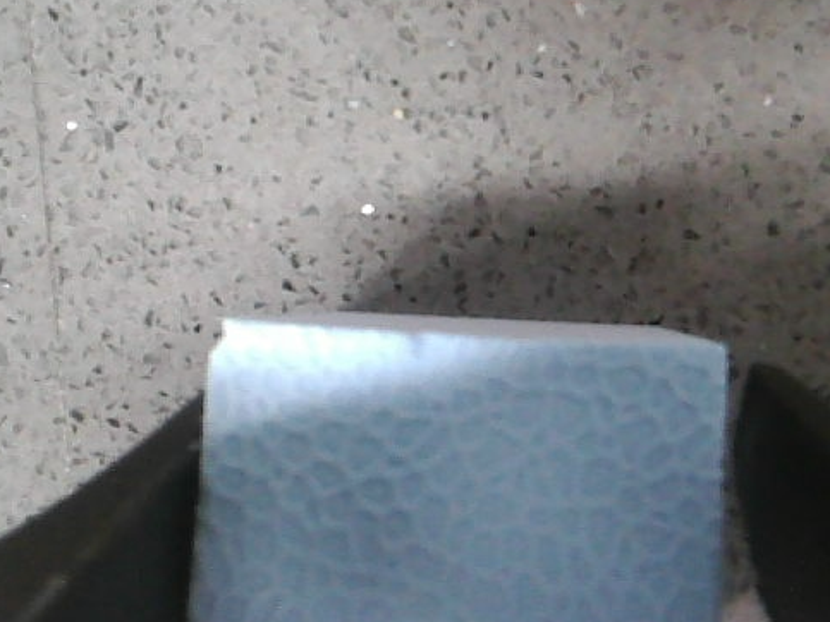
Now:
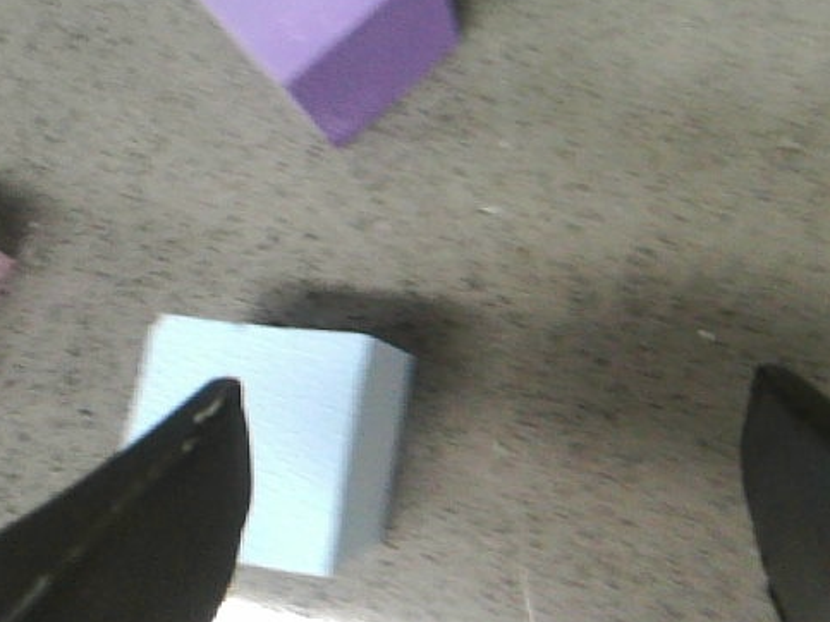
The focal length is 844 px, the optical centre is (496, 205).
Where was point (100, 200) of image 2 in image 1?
out of view
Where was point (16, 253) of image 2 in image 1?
out of view
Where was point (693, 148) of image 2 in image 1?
out of view
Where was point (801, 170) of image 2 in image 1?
out of view
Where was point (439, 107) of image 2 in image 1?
out of view
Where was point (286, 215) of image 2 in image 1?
out of view
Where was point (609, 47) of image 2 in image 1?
out of view
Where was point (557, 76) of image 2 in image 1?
out of view
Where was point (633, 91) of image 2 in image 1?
out of view
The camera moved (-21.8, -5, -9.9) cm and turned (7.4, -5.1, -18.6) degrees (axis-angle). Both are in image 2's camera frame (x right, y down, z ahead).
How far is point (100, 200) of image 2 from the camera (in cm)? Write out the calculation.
Match in image 1: out of view, so can't triangulate
Depth by eye ~ 30.3 cm
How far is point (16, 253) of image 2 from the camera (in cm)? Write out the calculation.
Match in image 1: out of view, so can't triangulate
Depth by eye ~ 30.0 cm
